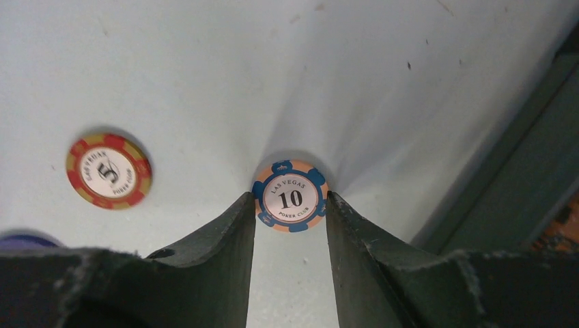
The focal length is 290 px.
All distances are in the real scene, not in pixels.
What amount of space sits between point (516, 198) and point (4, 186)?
23.4cm

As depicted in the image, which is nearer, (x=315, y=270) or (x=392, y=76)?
(x=392, y=76)

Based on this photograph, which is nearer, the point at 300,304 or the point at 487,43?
the point at 487,43

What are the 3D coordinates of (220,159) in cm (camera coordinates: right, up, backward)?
(-3.5, 0.3, -14.4)

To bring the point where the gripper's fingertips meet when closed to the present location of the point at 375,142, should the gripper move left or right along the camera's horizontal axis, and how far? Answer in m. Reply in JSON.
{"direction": "right", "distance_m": 0.042}

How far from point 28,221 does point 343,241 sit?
16.6 centimetres

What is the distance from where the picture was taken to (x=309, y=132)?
141mm

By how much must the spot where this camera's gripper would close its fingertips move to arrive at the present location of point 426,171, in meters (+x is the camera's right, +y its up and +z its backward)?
(0.069, 0.014, -0.001)

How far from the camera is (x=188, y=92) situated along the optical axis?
13.3 cm

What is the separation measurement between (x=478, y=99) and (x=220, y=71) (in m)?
0.121

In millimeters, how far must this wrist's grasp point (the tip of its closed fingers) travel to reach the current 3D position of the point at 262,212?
16

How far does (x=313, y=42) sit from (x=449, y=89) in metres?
0.067

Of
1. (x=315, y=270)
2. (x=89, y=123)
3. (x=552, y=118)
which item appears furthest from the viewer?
(x=315, y=270)

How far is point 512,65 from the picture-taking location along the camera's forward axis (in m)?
0.132

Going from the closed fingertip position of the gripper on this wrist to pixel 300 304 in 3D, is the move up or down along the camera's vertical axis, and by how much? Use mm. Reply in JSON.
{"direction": "down", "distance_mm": 68}

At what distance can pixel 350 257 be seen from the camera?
0.083 metres

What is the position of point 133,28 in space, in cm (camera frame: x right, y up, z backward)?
(-6.7, 5.8, -12.3)

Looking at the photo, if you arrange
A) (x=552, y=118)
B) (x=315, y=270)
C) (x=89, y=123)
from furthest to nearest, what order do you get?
1. (x=315, y=270)
2. (x=89, y=123)
3. (x=552, y=118)

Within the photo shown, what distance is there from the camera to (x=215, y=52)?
0.127 metres

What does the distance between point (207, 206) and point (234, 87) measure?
0.062m

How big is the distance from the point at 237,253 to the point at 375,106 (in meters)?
0.091

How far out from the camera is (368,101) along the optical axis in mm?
137

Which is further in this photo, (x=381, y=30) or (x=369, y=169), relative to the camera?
(x=369, y=169)

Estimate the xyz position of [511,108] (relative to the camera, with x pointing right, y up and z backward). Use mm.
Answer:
(105, 27, -139)

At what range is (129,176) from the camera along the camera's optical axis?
14.3 cm

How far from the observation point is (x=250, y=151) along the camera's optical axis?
143 mm

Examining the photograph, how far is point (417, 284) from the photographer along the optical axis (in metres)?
0.046
